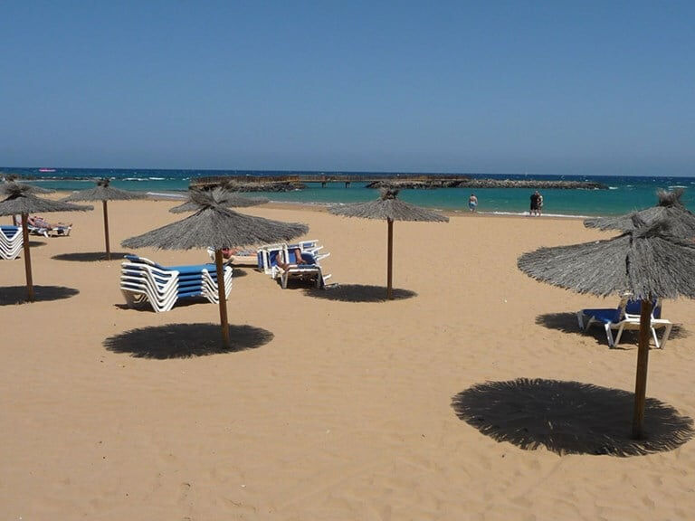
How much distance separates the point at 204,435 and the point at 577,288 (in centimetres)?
306

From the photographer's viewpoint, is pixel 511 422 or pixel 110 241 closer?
pixel 511 422

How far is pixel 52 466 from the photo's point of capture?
14.2 ft

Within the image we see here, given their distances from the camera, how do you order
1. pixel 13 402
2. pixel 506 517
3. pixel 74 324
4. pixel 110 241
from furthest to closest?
pixel 110 241, pixel 74 324, pixel 13 402, pixel 506 517

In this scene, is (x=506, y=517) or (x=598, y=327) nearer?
(x=506, y=517)

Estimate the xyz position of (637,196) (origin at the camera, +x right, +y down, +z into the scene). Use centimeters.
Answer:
(3010, -662, 5957)

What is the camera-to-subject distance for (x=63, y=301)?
945cm

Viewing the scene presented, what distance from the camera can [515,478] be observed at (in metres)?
4.02

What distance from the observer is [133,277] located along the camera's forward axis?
8.79 m

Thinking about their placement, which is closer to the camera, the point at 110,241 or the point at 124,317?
the point at 124,317

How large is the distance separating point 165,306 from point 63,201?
3714 millimetres

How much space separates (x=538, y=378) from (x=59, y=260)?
1134 cm

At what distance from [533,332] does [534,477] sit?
363 centimetres

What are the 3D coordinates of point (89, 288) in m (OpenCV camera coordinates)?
(-4.42, 0.47, 10.54)

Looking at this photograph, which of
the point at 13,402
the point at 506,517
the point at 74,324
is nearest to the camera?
the point at 506,517

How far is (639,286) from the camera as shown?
12.9 ft

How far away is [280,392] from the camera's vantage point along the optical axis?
556 cm

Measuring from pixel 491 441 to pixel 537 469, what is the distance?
1.55 feet

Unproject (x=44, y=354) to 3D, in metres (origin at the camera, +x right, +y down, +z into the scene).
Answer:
(-3.31, 1.03, 6.78)

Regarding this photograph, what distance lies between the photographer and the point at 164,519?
3.67 meters

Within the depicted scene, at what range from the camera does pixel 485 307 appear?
8.79m

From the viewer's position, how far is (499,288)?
10.2 meters

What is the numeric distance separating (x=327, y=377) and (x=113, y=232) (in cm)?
1562
